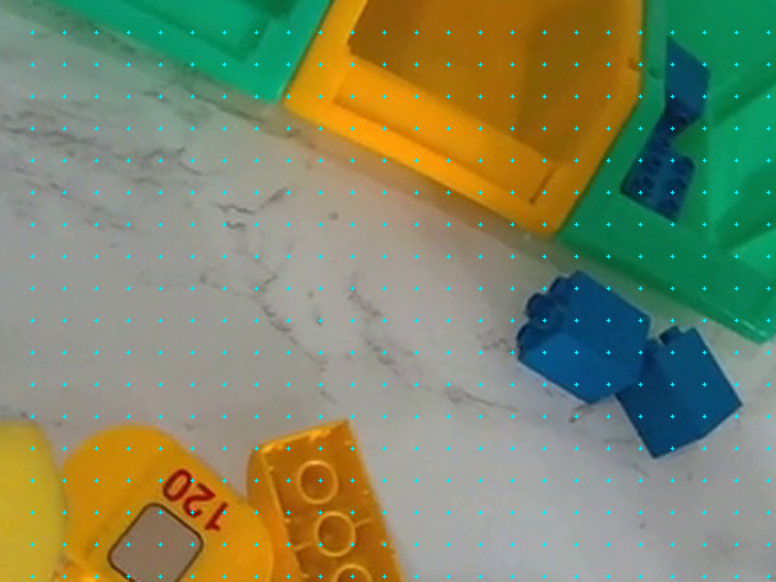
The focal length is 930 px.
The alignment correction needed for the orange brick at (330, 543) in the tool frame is 5.9 centimetres to the left and 15.9 centimetres down.
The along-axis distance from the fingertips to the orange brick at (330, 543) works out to 12.2 centimetres.
